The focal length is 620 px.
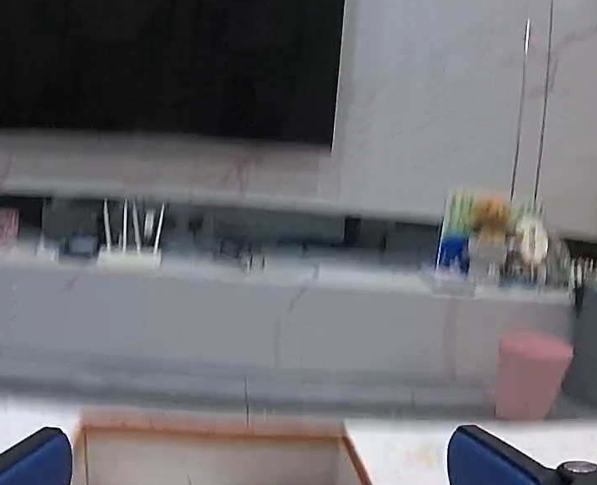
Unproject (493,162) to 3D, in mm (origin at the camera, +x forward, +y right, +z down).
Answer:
(2141, 694, -291)

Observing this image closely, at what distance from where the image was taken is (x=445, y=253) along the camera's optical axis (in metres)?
2.156

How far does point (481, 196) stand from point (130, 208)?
1.214 m

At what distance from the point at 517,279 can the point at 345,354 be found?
679mm

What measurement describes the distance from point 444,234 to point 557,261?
1.472ft

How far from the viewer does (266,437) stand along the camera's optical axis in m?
0.485

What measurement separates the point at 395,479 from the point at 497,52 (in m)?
1.811

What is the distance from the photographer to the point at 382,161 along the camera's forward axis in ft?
6.879

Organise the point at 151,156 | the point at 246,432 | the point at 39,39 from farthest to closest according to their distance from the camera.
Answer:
the point at 151,156, the point at 39,39, the point at 246,432

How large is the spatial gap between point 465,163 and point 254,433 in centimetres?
181.1

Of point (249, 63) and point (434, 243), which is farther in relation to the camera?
point (434, 243)

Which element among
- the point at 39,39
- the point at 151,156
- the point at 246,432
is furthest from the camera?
the point at 151,156

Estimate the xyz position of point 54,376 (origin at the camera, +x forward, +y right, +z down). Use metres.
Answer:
(1.719, -0.721, 0.391)

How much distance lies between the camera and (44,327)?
1.818m

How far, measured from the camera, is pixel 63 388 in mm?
1645

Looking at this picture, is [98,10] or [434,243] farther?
[434,243]

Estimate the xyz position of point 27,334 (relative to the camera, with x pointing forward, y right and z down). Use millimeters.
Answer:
(1816, -848, 282)

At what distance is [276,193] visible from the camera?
207.8cm

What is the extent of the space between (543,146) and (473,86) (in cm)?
35.0

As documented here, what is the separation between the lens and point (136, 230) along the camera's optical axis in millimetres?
1988

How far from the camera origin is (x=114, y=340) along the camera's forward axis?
185.2 cm

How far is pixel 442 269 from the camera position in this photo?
2152 mm

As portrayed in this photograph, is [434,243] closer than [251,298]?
No
